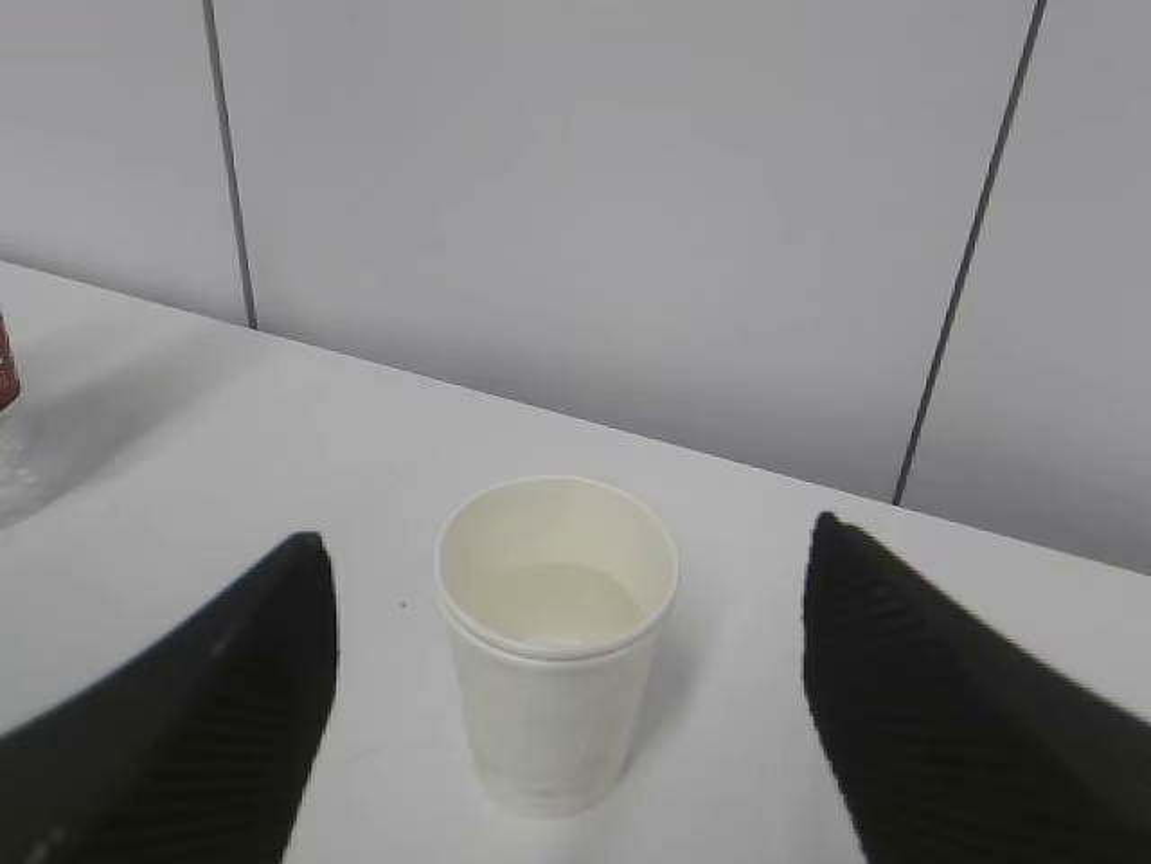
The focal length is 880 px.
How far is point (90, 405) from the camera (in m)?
0.48
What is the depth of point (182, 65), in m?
0.49
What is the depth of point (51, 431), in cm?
45.9
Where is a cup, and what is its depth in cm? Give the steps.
Pixel: (558, 567)
Opposite edges: (556, 477), (556, 814)
Size in the image = 814 - 477 = 337 px
Real size ≈ 10.4 cm
Depth = focal length × real size / size in the image = 880 × 10.4 / 337 = 27.2 cm
